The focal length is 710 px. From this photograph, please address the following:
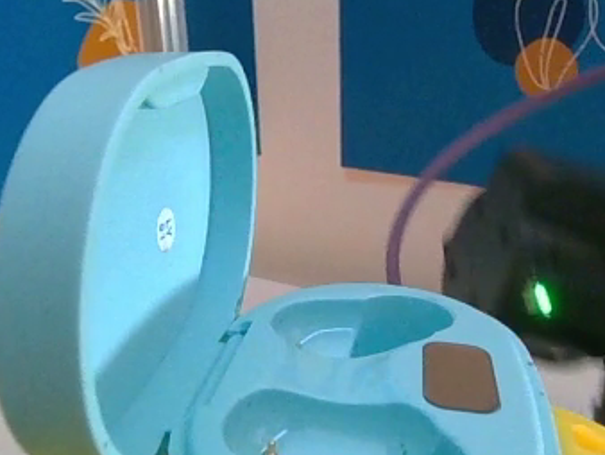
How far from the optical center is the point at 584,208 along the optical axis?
23.1 centimetres

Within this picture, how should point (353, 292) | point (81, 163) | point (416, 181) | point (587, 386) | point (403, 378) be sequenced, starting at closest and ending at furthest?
point (81, 163)
point (403, 378)
point (353, 292)
point (587, 386)
point (416, 181)

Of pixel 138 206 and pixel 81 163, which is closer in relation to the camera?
pixel 81 163

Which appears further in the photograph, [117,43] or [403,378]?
[117,43]

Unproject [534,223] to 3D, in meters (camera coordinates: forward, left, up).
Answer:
(0.231, -0.078, 0.001)

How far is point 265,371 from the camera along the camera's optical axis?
0.081m

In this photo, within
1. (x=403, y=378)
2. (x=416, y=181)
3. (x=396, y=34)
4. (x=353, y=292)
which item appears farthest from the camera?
(x=416, y=181)

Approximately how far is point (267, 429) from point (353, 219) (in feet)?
2.556

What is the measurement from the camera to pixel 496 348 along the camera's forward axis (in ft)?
0.284

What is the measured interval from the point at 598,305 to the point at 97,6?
0.704 metres

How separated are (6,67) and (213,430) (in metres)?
0.717

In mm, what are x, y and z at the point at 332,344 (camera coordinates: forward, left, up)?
(97, -4, -16)

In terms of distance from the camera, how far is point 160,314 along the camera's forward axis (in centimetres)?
9.2

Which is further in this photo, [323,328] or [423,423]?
[323,328]

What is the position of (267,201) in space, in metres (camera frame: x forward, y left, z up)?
(0.904, 0.043, 0.034)

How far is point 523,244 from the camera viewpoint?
0.752 ft

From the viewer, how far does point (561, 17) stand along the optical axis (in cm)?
65.1

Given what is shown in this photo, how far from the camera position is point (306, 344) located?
96mm

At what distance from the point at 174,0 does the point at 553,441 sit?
33.59 inches

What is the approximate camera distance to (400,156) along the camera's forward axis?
0.790 metres

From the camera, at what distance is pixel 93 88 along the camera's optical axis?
6.3cm

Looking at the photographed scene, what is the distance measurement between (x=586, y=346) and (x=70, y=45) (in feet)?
2.224

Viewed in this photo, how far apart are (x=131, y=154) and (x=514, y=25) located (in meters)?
0.667
